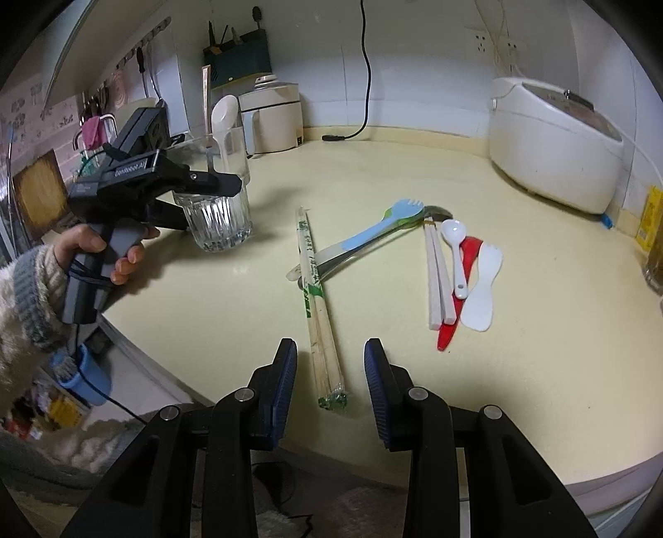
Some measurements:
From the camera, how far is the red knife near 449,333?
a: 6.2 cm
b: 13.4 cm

b

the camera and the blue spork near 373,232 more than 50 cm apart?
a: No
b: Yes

a

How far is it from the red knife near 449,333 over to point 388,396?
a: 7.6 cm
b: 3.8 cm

a

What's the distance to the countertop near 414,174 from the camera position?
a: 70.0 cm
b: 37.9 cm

b

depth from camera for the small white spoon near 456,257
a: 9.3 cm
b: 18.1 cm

b

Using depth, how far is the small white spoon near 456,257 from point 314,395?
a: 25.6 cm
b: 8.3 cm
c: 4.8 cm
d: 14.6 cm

d

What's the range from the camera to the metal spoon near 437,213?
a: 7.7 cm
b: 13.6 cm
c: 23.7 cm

c

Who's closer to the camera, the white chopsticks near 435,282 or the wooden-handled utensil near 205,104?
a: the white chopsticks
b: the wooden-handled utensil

a

